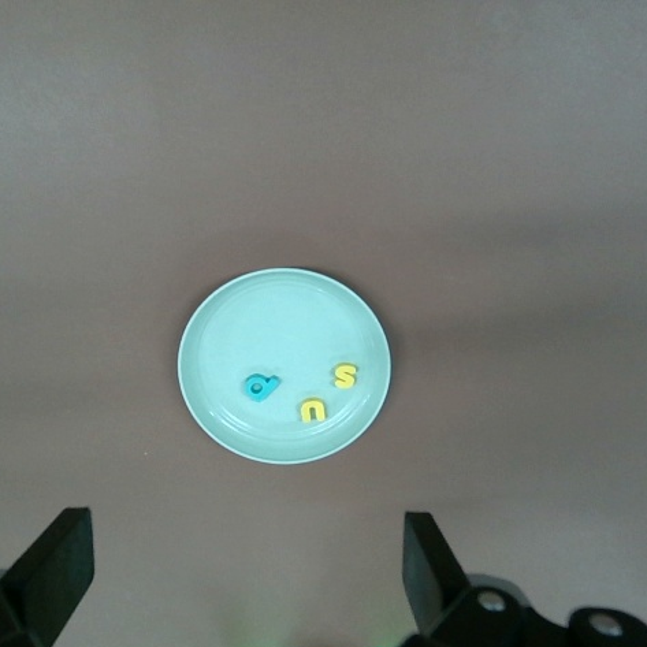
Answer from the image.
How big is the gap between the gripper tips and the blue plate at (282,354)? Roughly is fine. 35cm.
